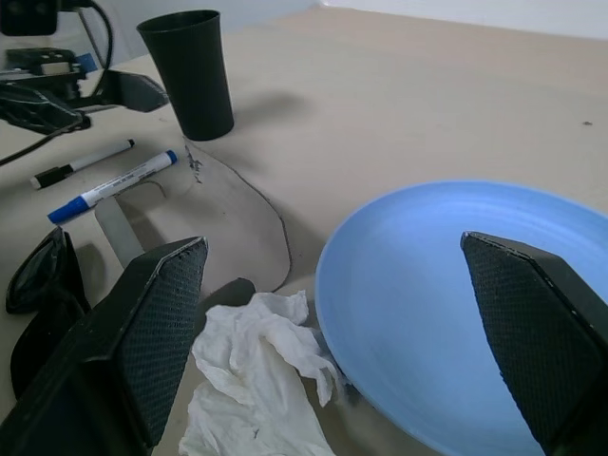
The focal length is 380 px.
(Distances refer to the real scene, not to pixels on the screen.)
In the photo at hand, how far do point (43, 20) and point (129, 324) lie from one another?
1.089 ft

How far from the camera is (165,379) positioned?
2.84 inches

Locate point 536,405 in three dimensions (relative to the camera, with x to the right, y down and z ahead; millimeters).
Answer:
(44, 33, 70)

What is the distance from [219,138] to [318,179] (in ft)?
0.512

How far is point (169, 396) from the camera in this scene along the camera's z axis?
0.244ft

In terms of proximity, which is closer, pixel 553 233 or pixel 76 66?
pixel 553 233

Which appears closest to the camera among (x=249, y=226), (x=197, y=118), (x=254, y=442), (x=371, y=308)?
(x=254, y=442)

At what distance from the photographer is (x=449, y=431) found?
161 millimetres

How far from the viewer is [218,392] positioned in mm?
176

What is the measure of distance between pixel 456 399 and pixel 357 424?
47mm

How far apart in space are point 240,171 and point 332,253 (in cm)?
17.3

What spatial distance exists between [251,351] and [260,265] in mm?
88

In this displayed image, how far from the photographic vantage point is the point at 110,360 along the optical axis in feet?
0.181

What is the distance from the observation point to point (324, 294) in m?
0.205

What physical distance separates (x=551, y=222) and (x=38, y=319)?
0.331 metres

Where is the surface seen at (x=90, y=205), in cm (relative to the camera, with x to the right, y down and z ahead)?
(-19.4, -2.1, 34.5)

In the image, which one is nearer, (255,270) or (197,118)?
(255,270)

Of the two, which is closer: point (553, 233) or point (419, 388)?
point (419, 388)

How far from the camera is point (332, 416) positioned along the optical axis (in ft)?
0.574

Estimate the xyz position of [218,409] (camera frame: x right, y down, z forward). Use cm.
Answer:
(-3.7, 8.2, 16.9)

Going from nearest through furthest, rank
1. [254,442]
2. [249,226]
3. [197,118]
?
[254,442] < [249,226] < [197,118]

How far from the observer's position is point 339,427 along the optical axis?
17.0cm

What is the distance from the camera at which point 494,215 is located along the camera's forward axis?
253 mm
